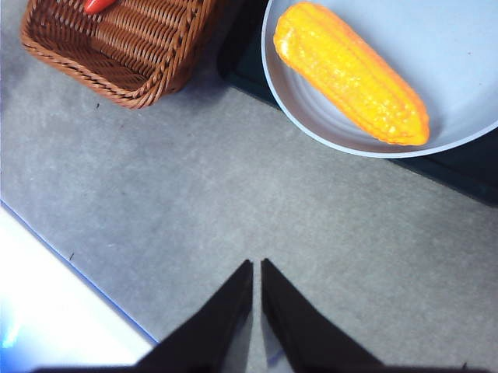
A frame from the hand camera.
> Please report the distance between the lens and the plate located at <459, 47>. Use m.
Approx. 0.249 m.
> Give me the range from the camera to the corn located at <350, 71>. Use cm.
Approx. 23.0 cm.
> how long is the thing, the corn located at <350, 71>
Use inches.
Approx. 5.3 in.
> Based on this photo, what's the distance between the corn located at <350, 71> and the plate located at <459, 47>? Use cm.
Approx. 8.7 cm.
